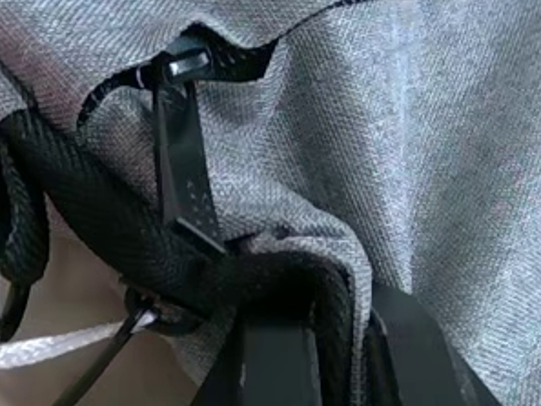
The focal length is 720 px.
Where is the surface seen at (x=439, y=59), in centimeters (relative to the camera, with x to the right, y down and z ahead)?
(2.9, -2.5, 12.5)

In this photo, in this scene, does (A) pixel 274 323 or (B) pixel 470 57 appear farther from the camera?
(B) pixel 470 57

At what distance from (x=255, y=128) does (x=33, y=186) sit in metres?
0.031

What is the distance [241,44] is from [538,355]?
61 millimetres

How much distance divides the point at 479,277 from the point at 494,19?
5.8 cm

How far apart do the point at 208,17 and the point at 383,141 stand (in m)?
0.030

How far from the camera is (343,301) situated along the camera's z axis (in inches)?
3.02

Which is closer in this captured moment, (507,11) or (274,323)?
(274,323)

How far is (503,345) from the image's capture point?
9.8 cm

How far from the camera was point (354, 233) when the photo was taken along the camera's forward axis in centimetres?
9.3

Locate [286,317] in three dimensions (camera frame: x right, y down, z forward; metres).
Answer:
(0.002, 0.012, 0.077)

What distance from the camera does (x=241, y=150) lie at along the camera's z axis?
9.8 centimetres

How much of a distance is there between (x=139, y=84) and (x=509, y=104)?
67 millimetres

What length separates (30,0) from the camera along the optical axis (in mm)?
94

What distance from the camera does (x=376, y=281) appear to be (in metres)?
0.085

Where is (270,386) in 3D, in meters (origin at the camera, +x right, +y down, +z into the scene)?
(0.000, 0.017, 0.068)

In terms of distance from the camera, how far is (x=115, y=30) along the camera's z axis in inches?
3.77

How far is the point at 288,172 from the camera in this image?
0.100 meters

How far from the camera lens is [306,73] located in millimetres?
104

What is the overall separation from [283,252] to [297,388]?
0.017m

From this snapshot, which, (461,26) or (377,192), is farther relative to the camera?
(461,26)
